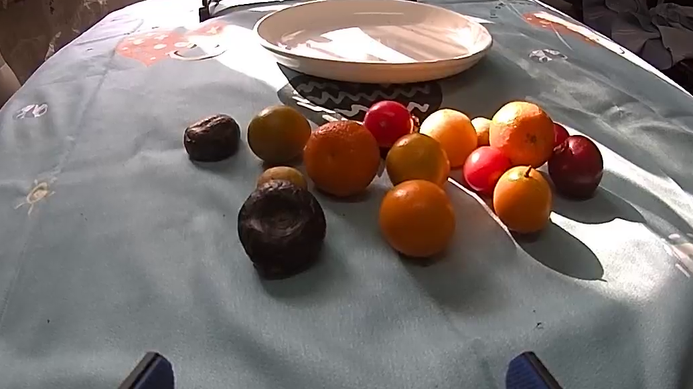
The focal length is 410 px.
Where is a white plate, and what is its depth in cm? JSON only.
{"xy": [372, 40], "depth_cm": 43.9}
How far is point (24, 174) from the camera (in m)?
0.282
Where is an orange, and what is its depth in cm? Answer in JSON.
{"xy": [416, 218], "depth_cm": 19.6}
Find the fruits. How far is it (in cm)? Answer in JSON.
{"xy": [405, 167], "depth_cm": 22.6}
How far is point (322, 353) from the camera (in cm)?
16.4
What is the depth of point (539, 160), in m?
0.240
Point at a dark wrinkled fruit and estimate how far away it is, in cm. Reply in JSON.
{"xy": [282, 228], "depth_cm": 19.9}
